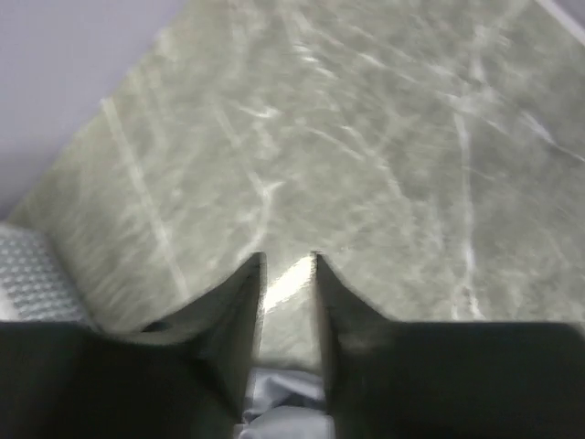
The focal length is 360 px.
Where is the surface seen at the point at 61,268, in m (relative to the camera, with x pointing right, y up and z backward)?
(-0.264, -0.056, -0.394)

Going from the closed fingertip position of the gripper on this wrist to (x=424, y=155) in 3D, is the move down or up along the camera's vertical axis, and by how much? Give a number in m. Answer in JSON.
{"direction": "up", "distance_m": 0.068}

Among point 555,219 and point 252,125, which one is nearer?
point 555,219

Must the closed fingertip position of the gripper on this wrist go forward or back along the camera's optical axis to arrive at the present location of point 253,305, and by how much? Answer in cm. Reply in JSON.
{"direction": "back", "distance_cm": 2.7}

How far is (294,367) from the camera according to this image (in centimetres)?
32.5

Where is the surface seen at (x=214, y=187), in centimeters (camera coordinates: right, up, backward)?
(-8.2, 2.8, -34.3)

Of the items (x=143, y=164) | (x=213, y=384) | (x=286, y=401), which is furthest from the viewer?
(x=143, y=164)

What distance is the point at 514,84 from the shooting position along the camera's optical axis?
0.884 feet

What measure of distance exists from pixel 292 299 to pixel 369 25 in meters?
0.24

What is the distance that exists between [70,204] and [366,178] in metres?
0.32

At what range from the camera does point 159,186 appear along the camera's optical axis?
36.1 centimetres

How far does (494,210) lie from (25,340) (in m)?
0.30

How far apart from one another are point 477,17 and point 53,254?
0.47m

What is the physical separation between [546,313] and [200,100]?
0.34 metres

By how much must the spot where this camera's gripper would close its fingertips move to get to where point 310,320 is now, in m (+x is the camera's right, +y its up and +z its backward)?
(0.015, -0.073, -0.172)

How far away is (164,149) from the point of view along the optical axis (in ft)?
1.17

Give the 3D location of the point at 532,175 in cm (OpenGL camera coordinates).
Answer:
(17.5, 3.2, -26.8)

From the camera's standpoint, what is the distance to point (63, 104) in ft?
1.15

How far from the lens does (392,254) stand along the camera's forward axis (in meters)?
0.30

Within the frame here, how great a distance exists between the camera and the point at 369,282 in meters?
0.30

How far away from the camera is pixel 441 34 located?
282mm

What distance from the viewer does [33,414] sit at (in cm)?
2.9

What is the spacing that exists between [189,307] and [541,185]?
0.28 metres

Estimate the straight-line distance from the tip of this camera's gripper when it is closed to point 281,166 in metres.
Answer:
0.19

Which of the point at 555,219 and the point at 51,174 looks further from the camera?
the point at 51,174

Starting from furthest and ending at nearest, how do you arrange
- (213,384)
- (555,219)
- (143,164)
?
(143,164) > (555,219) > (213,384)
